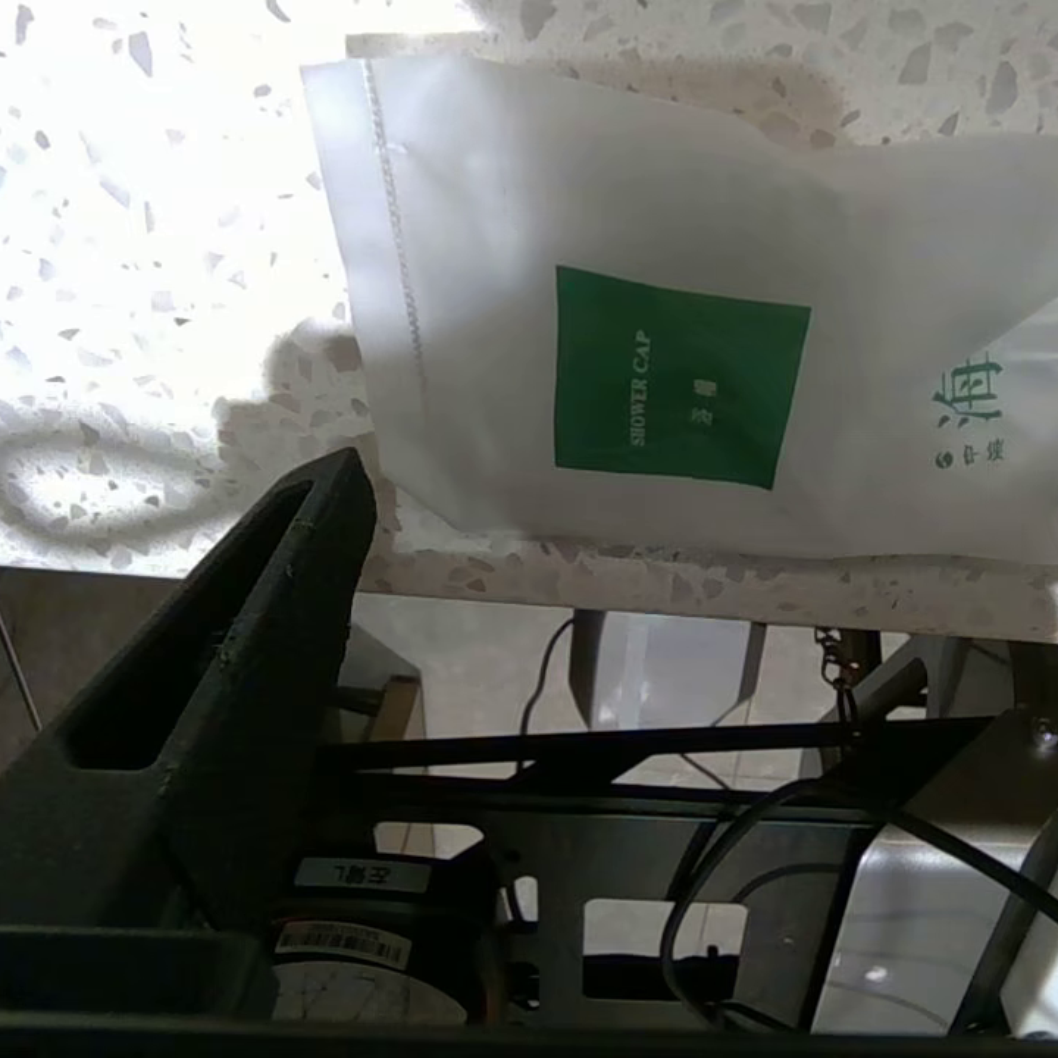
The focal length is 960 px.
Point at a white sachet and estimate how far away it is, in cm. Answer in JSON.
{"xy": [719, 316], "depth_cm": 12.0}
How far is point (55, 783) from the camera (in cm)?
7.2
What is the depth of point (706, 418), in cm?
12.8
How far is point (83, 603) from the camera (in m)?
0.652
